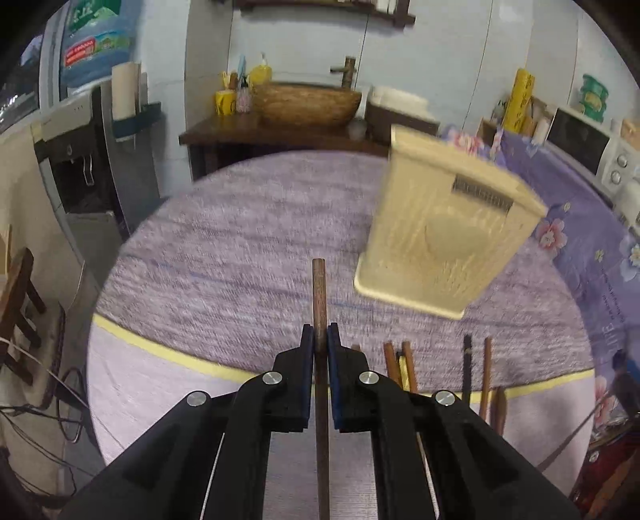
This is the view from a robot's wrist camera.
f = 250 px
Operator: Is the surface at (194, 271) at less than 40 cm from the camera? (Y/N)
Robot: Y
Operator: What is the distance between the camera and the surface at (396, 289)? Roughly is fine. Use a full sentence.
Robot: Along the camera's viewing axis, the surface at (396, 289) is 24 cm out.
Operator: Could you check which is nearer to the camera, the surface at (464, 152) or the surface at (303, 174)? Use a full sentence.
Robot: Of the two, the surface at (464, 152) and the surface at (303, 174), the one nearest the camera is the surface at (464, 152).
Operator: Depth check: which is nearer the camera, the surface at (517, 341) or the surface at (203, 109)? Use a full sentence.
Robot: Checking the surface at (517, 341) against the surface at (203, 109), the one with less depth is the surface at (517, 341).
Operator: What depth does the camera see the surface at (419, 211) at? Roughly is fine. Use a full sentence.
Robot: The surface at (419, 211) sits 17 cm from the camera.
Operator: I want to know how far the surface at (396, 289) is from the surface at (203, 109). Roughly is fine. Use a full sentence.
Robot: The distance from the surface at (396, 289) to the surface at (203, 109) is 94 cm.
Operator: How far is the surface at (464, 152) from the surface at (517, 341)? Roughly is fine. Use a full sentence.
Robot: The actual distance between the surface at (464, 152) and the surface at (517, 341) is close to 23 cm.
